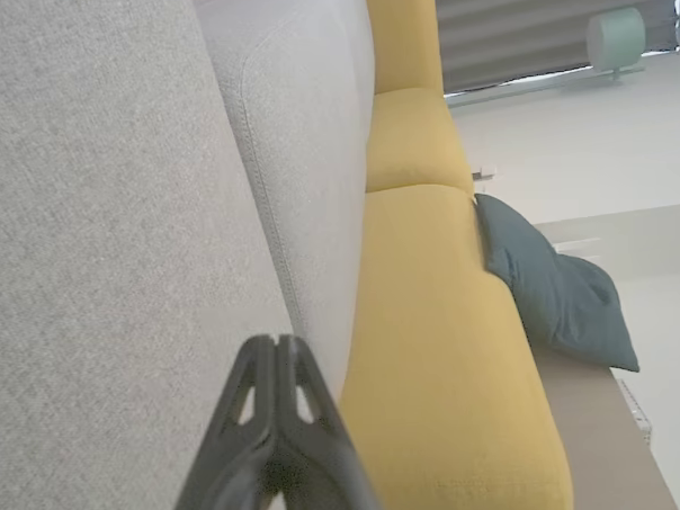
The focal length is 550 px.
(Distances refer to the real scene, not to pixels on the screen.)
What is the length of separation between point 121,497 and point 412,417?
29.06 inches

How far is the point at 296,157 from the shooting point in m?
0.688

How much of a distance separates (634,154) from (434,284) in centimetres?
160.4

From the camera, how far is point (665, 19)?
3.541 meters

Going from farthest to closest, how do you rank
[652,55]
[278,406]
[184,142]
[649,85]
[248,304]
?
1. [652,55]
2. [649,85]
3. [248,304]
4. [184,142]
5. [278,406]

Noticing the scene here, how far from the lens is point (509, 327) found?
3.673 ft

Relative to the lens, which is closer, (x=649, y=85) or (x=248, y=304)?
(x=248, y=304)

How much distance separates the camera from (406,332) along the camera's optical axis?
3.550 ft

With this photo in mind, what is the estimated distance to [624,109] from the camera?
291.6cm

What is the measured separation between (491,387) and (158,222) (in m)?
0.788

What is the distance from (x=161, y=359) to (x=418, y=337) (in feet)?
2.849

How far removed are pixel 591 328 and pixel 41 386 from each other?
4.563 feet

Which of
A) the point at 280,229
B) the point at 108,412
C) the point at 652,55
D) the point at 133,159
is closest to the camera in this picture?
the point at 108,412

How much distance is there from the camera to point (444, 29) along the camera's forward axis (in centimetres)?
359.6

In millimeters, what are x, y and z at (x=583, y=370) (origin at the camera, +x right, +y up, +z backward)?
(577, -279, -1363)

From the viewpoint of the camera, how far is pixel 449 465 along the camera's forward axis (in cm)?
79.8

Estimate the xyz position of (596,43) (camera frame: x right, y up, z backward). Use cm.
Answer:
(132.6, 110.1, -312.6)

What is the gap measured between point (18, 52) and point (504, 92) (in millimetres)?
3698

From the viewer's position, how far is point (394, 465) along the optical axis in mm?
810

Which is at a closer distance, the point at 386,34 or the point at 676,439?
the point at 676,439

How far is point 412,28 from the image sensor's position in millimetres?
2700

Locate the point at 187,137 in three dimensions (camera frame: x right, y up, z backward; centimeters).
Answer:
(-8.5, 6.5, -30.6)

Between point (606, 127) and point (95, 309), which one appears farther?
point (606, 127)
